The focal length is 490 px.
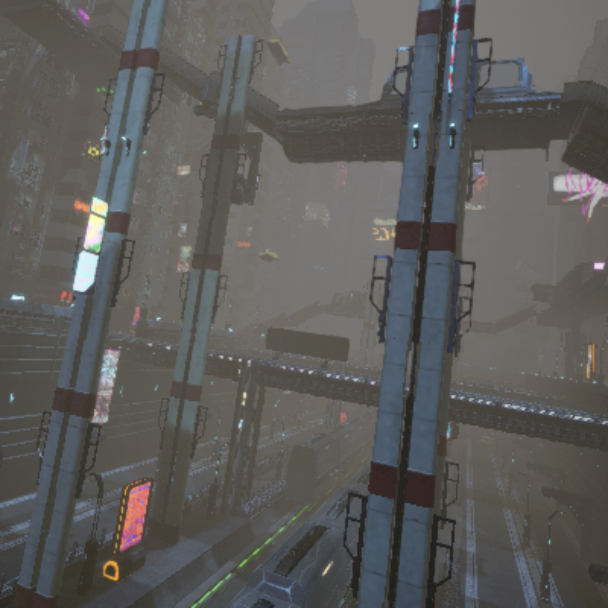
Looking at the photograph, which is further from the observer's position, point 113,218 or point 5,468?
point 5,468

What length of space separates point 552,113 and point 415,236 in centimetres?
1748

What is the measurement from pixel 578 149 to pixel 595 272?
2366cm

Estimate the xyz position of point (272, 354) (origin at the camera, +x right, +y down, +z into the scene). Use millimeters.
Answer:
(-4888, 7058, 70958)

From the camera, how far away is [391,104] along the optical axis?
107 ft

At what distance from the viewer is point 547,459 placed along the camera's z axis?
67177mm

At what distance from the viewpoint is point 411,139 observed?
63.7ft

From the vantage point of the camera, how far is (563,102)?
96.3ft

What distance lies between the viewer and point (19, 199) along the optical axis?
4338 cm

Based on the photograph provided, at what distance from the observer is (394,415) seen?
1849 centimetres

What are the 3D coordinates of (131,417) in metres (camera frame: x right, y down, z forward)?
(-16.83, 10.75, 46.46)

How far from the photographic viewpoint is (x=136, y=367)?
4618cm

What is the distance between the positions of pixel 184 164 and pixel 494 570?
59.0m

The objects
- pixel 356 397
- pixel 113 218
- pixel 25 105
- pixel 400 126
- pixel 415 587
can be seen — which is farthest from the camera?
pixel 25 105

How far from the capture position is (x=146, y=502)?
29.2 m

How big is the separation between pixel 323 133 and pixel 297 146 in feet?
7.21

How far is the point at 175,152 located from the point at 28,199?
94.7ft

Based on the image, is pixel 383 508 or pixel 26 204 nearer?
pixel 383 508

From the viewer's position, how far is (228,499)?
42.8 meters

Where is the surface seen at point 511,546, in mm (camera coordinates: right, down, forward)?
(16724, 19698, 44041)

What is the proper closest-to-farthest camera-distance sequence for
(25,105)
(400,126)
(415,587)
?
1. (415,587)
2. (400,126)
3. (25,105)

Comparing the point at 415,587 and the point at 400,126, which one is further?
the point at 400,126

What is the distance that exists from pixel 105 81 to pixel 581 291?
5605cm
